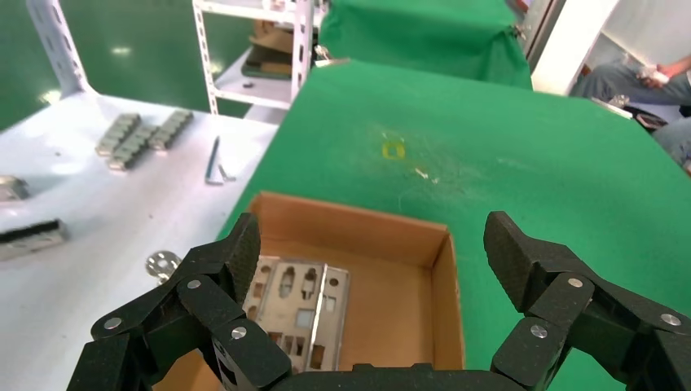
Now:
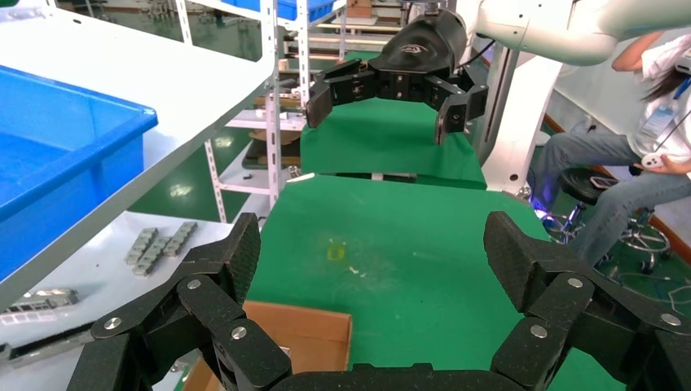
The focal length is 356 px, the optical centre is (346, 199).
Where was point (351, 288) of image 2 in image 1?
[423, 196]
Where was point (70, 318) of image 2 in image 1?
[17, 218]
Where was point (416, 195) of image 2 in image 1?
[485, 93]
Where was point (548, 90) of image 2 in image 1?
[615, 2]
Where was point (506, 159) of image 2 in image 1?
[545, 87]
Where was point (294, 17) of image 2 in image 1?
out of view
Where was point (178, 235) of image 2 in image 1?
[168, 124]
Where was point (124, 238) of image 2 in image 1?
[94, 123]
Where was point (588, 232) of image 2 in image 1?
hidden
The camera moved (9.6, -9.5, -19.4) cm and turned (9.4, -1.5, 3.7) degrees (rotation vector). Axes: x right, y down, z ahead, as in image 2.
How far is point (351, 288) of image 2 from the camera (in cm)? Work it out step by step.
In image 1: (423, 196)
Lens distortion: small
Without the rotation = (423, 196) rotated by (-9.4, 1.5, -3.7) degrees = (435, 250)
Shift in x = 435 - 351 = 84 px
Pixels from centre = 435 - 346 = 89 px
Depth = (focal length * move right - pixels from centre * move ahead) / shift = (356 * 9.6 - 89 * (-19.4)) / 84 = (3417.6 - (-1726.6)) / 84 = 5144.2 / 84 = 61.2 cm
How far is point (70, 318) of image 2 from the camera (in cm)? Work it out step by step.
In image 1: (17, 218)
Lens distortion: small
Without the rotation = (17, 218) rotated by (-9.4, 1.5, -3.7) degrees = (29, 298)
Shift in x = 29 - 70 = -41 px
Pixels from centre = 29 - 346 = -317 px
Depth = (focal length * move right - pixels from centre * move ahead) / shift = (356 * 9.6 - (-317) * (-19.4)) / (-41) = (3417.6 - 6149.8) / (-41) = -2732.2 / (-41) = 66.6 cm
